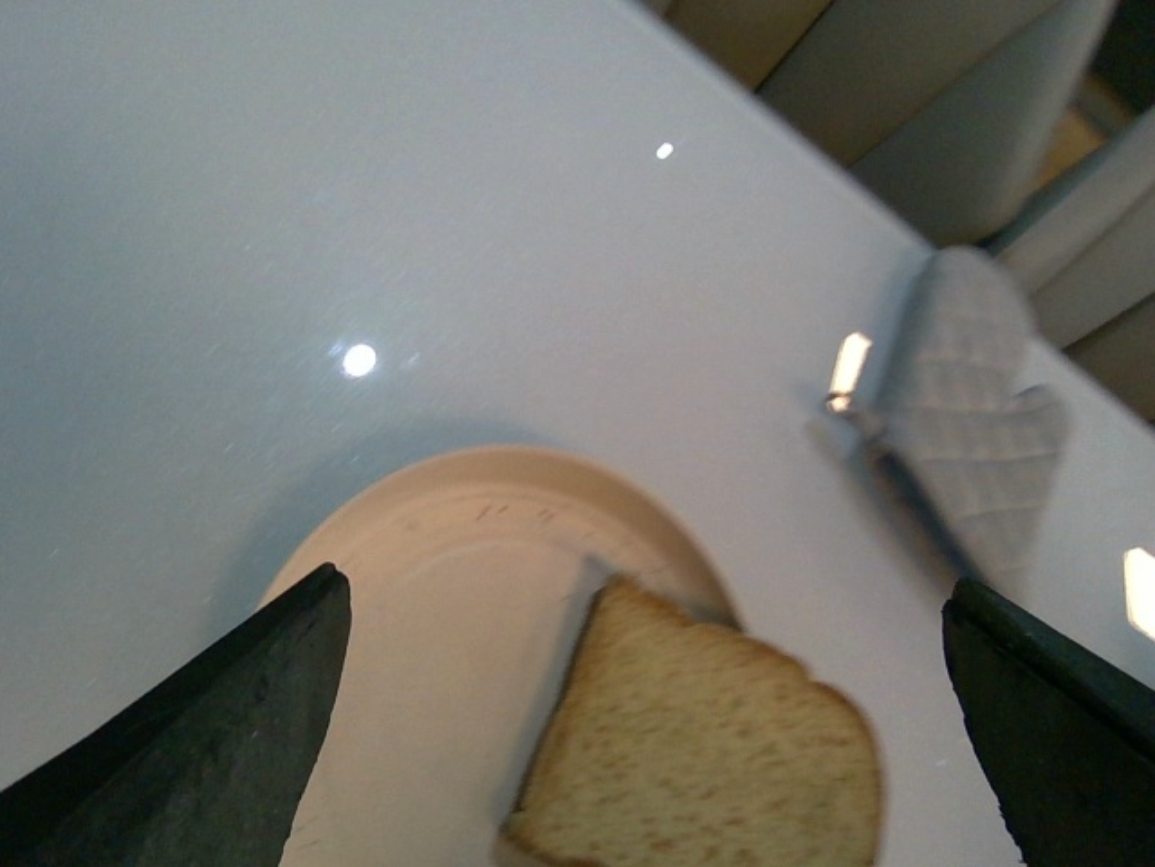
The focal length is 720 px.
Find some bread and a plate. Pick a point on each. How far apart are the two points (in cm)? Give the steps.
Bread: at (692, 750), depth ≈ 28.8 cm
Plate: at (475, 555), depth ≈ 30.7 cm
Offset in the image plane ≈ 11.7 cm
Depth offset = 30.7 - 28.8 = 1.9 cm
Straight-line distance = √(offset in the image plane² + depth offset²) = √(11.7² + 1.9²) = 11.9 cm
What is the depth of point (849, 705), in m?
0.315
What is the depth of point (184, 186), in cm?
31.7
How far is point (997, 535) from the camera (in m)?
0.439
